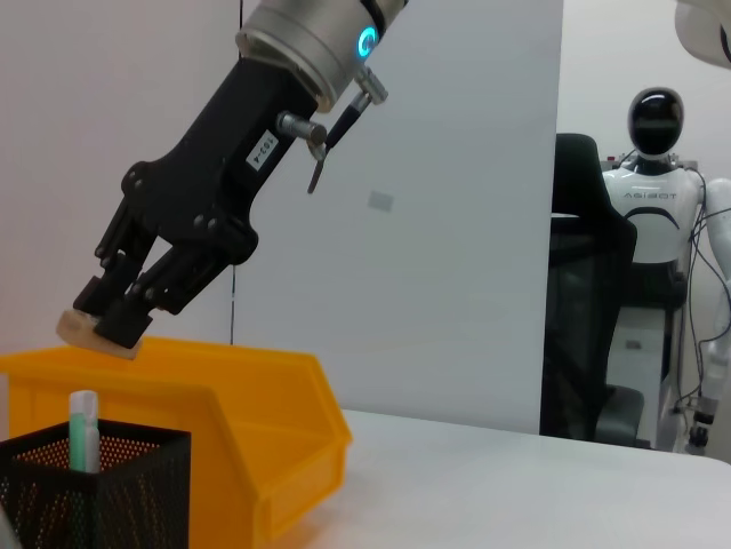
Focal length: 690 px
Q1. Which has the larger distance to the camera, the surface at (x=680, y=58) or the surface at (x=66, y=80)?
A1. The surface at (x=680, y=58) is farther.

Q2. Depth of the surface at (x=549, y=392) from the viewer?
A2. 159.5 cm, roughly.

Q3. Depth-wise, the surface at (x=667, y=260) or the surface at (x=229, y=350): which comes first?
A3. The surface at (x=229, y=350).

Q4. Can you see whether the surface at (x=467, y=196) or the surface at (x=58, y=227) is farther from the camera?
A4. That's the surface at (x=467, y=196).

